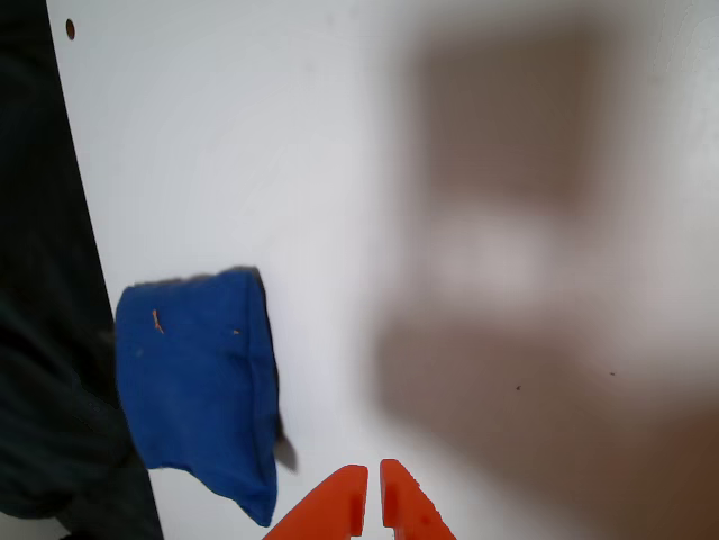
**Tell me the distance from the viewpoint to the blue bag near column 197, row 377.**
around 15 cm

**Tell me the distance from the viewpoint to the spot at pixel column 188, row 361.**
around 15 cm

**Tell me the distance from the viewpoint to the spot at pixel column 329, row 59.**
around 10 cm

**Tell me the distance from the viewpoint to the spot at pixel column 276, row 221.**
around 12 cm

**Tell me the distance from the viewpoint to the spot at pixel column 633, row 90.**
around 7 cm

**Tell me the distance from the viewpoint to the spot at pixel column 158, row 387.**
around 16 cm

